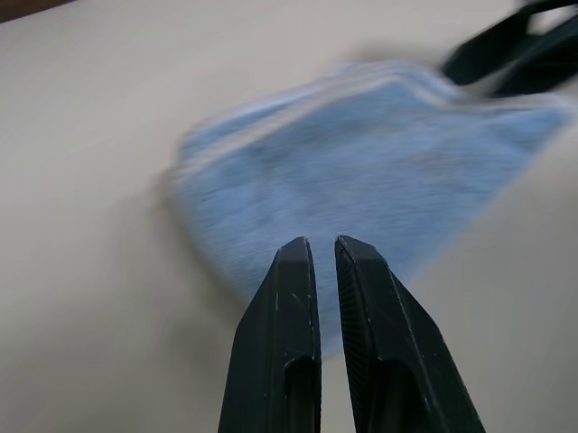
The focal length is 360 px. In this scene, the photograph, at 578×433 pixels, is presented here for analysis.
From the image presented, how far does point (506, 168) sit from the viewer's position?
6.99 inches

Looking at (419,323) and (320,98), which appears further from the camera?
(320,98)

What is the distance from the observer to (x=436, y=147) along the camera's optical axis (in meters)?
0.185

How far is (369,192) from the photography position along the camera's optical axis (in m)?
0.167

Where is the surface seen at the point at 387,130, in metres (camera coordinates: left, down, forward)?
(-0.055, -0.049, 0.199)

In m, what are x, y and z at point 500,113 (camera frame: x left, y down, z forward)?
(-0.116, -0.057, 0.194)

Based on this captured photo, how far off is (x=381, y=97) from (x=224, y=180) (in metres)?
0.116

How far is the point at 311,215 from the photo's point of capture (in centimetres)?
15.8

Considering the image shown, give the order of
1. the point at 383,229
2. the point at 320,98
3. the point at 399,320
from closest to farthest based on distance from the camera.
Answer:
the point at 399,320 → the point at 383,229 → the point at 320,98

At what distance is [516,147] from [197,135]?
163 mm

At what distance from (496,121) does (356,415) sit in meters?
0.178

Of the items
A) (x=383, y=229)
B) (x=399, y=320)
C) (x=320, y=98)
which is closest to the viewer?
(x=399, y=320)

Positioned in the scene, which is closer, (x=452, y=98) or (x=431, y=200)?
(x=431, y=200)

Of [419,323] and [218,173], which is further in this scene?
[218,173]

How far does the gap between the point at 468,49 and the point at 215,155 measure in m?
0.188

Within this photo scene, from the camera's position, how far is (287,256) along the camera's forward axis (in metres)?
0.081

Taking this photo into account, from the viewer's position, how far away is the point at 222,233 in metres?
0.148

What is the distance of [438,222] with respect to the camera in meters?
0.156

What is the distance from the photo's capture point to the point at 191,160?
6.79 inches

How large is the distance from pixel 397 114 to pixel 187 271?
148 mm

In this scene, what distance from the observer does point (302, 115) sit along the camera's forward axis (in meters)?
0.200

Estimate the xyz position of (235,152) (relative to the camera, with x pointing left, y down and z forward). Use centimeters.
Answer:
(2.7, -3.3, 17.7)

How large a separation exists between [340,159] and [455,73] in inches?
4.90
